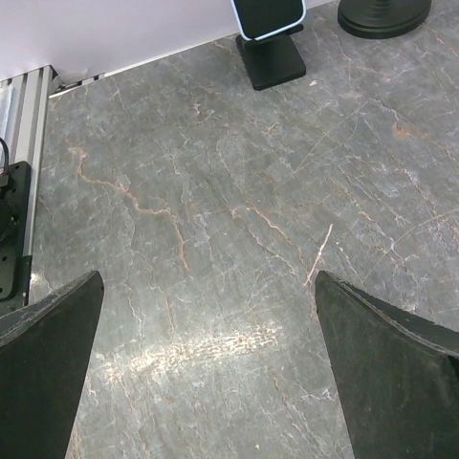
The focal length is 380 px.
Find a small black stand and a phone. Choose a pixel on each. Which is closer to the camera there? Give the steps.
Small black stand: pixel (273, 62), depth ≈ 48.0 cm
Phone: pixel (263, 19), depth ≈ 42.5 cm
Compare the depths: 42.5 < 48.0
Closer to the camera: phone
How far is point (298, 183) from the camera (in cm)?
39.8
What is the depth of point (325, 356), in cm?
31.1
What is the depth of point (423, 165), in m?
0.373
